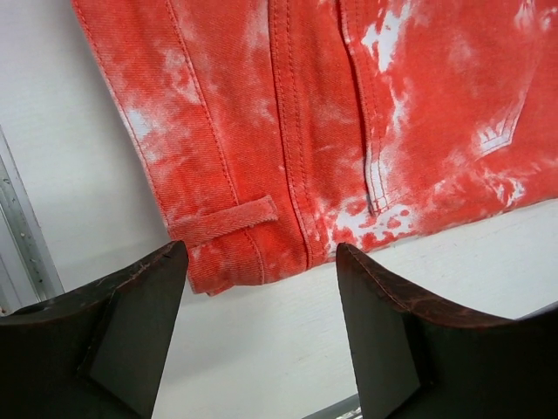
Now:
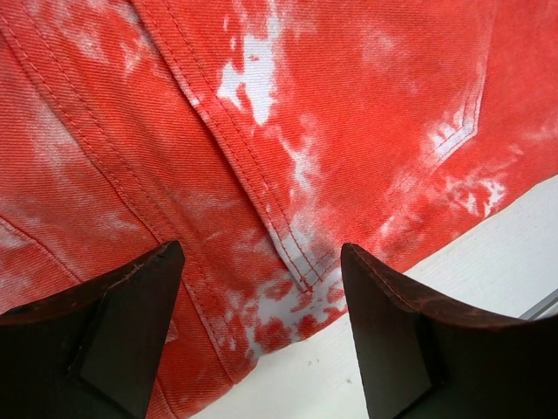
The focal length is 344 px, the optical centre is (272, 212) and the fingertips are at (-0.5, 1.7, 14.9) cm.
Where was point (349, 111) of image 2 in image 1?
[432, 89]
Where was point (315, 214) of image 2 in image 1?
[396, 153]
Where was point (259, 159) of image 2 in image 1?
[376, 93]
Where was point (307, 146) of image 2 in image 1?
[404, 99]
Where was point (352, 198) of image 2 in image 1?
[422, 153]
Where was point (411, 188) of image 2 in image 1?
[460, 165]
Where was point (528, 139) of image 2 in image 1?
[545, 162]
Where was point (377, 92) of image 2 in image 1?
[452, 85]
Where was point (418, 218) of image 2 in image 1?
[462, 189]
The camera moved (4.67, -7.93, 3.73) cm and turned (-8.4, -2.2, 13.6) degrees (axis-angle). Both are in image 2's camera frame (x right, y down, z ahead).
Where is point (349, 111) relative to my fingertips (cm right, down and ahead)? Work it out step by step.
Match in image 1: (432, 89)
Lens distortion: small
Corrected for the turn = (432, 89) rotated by (8.4, 2.2, -13.6) degrees = (418, -14)
Shift in y = -14 − 111 = -125 px
Pixels from centre = -14 − 212 = -226 px
Depth = (focal length × move down − pixels from centre × move ahead) ÷ shift = (344 × (-7.93) − (-226) × 3.73) ÷ (-125) = (-2727.92 − (-842.98)) ÷ (-125) = -1884.94 ÷ (-125) = 15.1 cm
Right of the camera = (x − centre x) × depth ÷ focal length = (349 − 272) × 15.1 ÷ 344 = 3.4 cm
Down from the camera = (y − centre y) × depth ÷ focal length = (111 − 212) × 15.1 ÷ 344 = -4.4 cm
From the fingertips = (right, down, depth) − fingertips = (3.4, -4.4, 15.1) − (-0.5, 1.7, 14.9) = (3.9, -6.1, 0.2) cm
Would closing now pinch that exact spot? no
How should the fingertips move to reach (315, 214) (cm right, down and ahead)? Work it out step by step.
Match in image 1: (396, 153)
Lens distortion: small
Corrected for the turn = (396, 153) rotated by (8.4, 2.2, -13.6) degrees = (392, 67)
Shift in y = 67 − 214 = -147 px
Pixels from centre = 67 − 212 = -145 px
Depth = (focal length × move down − pixels from centre × move ahead) ÷ shift = (344 × (-7.93) − (-145) × 3.73) ÷ (-147) = (-2727.92 − (-540.85)) ÷ (-147) = -2187.07 ÷ (-147) = 14.9 cm
Right of the camera = (x − centre x) × depth ÷ focal length = (315 − 272) × 14.9 ÷ 344 = 1.9 cm
Down from the camera = (y − centre y) × depth ÷ focal length = (214 − 212) × 14.9 ÷ 344 = 0.1 cm
From the fingertips = (right, down, depth) − fingertips = (1.9, 0.1, 14.9) − (-0.5, 1.7, 14.9) = (2.4, -1.6, 0.0) cm
Would closing now pinch that exact spot? maybe
